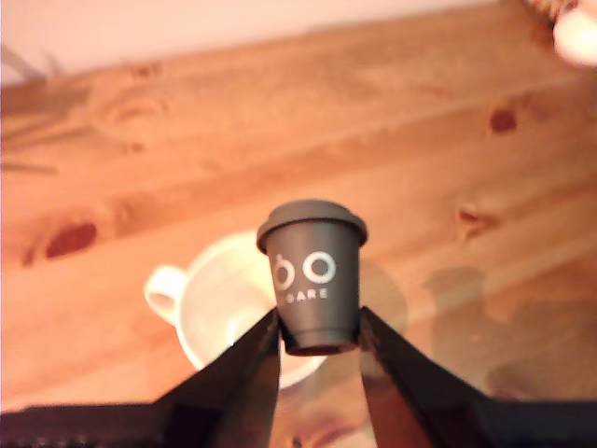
In this image, the depth of the spot at <416, 150> is roughly 39.7cm.
The vector from the spot at <416, 150> to the dark grey capsule at <315, 276> has a length of 31.1cm.
The range offset of the spot at <223, 56> beyond the spot at <173, 365> is 20.3cm.
Ranking the spot at <253, 240> and the dark grey capsule at <315, 276> by depth, the farther comes out as the spot at <253, 240>.
Comparing the spot at <63, 280> and the spot at <319, 305>, the smaller distance from the camera belongs to the spot at <319, 305>.
The spot at <366, 230> sits 13.2cm from the camera.
